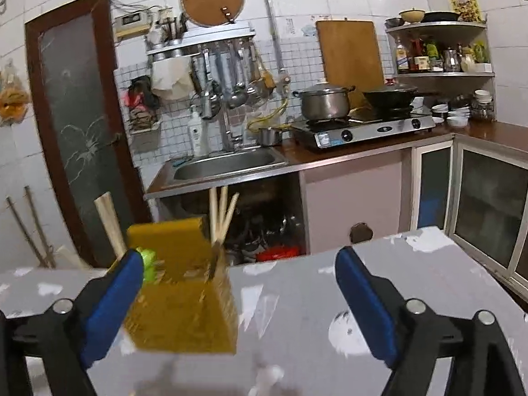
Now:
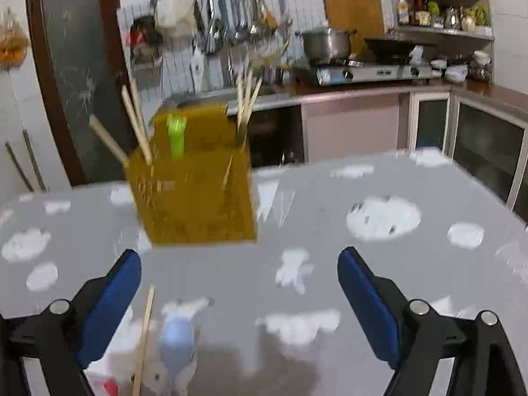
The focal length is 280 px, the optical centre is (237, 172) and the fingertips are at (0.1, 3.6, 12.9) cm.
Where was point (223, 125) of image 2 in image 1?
[199, 243]
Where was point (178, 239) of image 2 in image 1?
[159, 347]
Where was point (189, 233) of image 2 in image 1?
[169, 344]
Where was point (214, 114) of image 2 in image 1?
[192, 228]
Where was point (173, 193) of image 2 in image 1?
[149, 314]
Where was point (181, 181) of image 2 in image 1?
[154, 304]
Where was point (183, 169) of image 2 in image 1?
[156, 294]
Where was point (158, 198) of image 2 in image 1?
[137, 312]
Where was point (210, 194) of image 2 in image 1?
[185, 316]
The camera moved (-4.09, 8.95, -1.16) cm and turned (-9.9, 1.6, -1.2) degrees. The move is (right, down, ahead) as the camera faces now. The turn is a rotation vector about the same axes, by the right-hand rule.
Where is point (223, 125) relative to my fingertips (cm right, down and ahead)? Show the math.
Same point in image 1: (199, 243)
Lens distortion: small
Without the rotation = (199, 243) rotated by (9.9, -1.6, 1.2) degrees = (191, 193)
Shift in y = 193 − 125 = 68 px
Pixels from centre = 193 − 172 = 21 px
Depth = (focal length × move down − pixels from centre × move ahead) ÷ shift = (280 × 8.95 − 21 × (-1.16)) ÷ 68 = (2506 − (-24.36)) ÷ 68 = 2530.36 ÷ 68 = 37.2 cm
Right of the camera ≈ -2.0 cm
Down from the camera ≈ -6.3 cm
Offset = (right, down, depth) − fingertips = (-2.0, -6.3, 37.2) − (0.1, 3.6, 12.9) = (-2.1, -9.9, 24.3) cm
Between the fingers? no
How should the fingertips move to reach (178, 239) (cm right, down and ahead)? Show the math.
Same point in image 1: (159, 347)
Lens distortion: too large to triangulate
Estimated depth ≈ 36.2 cm
Right of the camera ≈ -8.0 cm
Down from the camera ≈ 9.0 cm
Offset = (right, down, depth) − fingertips = (-8.0, 9.0, 36.2) − (0.1, 3.6, 12.9) = (-8.1, 5.4, 23.3) cm
Between the fingers? no
